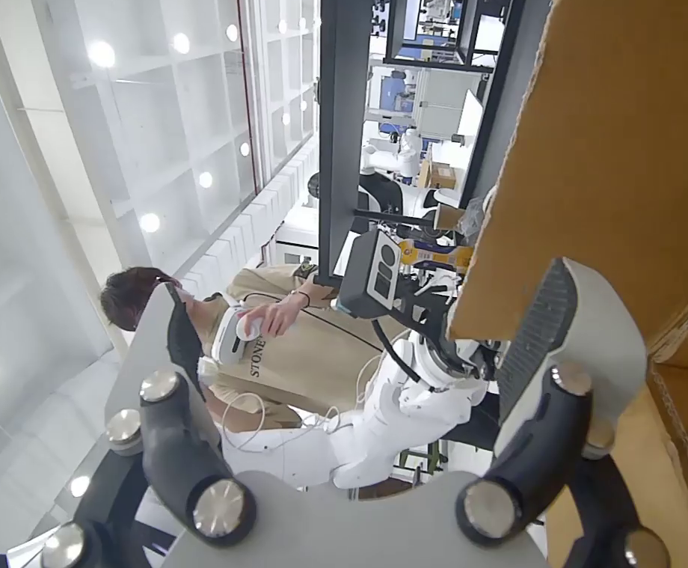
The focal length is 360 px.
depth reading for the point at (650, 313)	7 inches
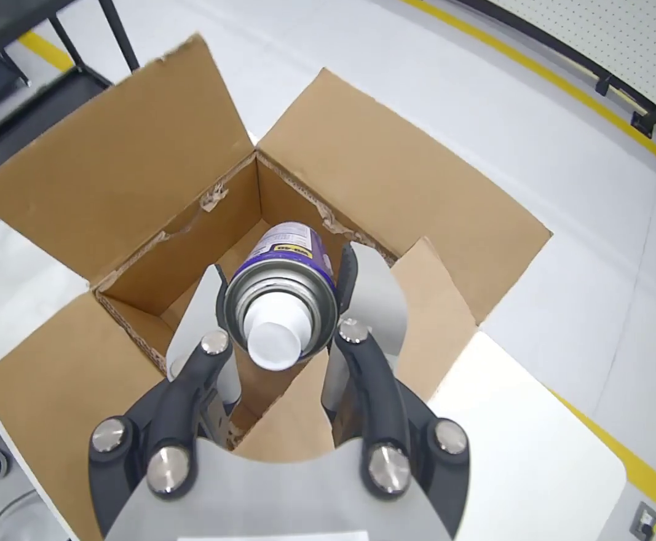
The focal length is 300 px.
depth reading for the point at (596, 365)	44 inches
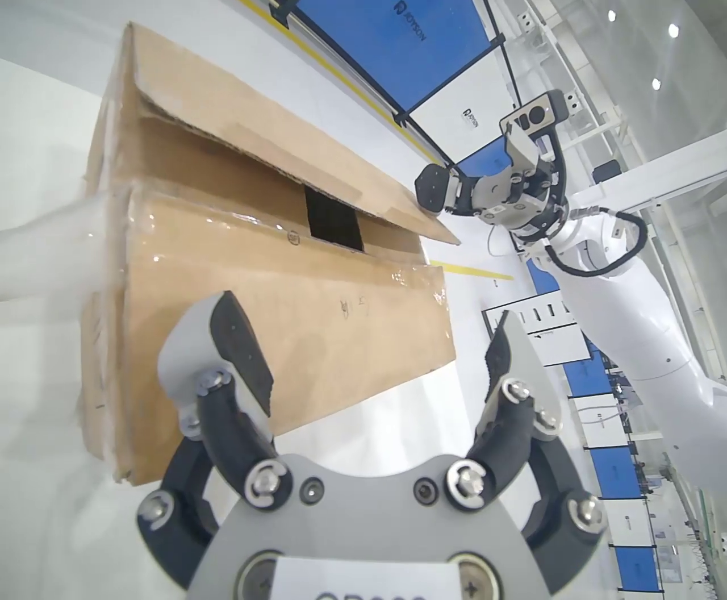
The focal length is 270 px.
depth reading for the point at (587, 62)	160 inches
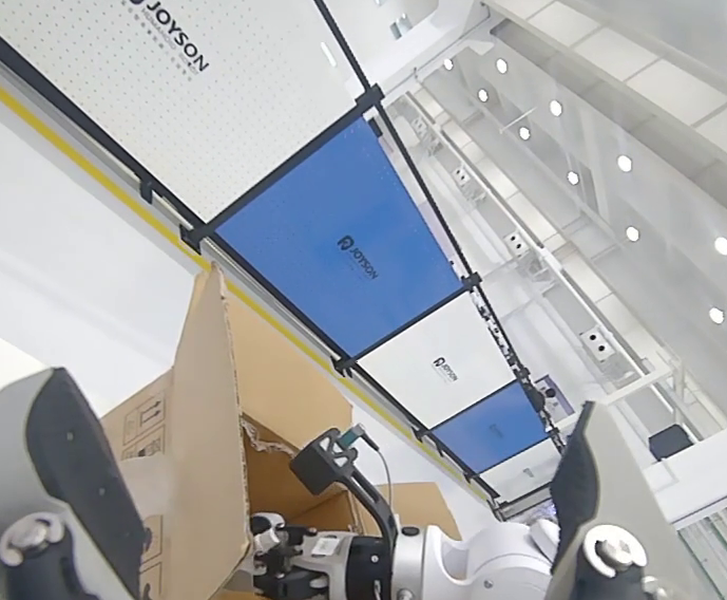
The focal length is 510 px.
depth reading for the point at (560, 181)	288 inches
